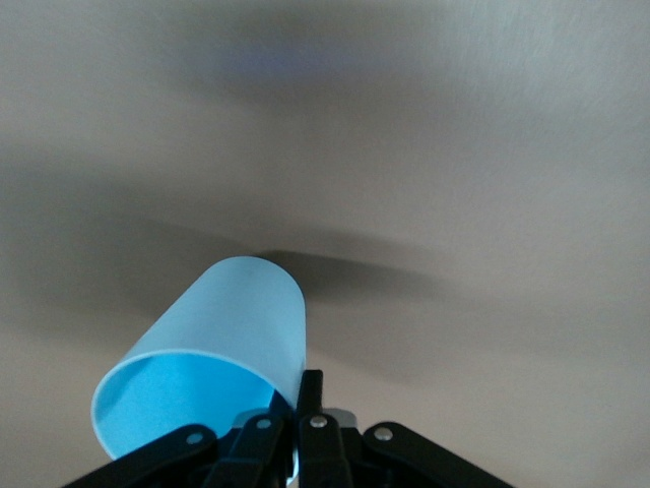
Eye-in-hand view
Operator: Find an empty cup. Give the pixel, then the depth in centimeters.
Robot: (218, 352), 13.3 cm
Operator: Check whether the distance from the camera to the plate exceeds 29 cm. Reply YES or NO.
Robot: not in the image
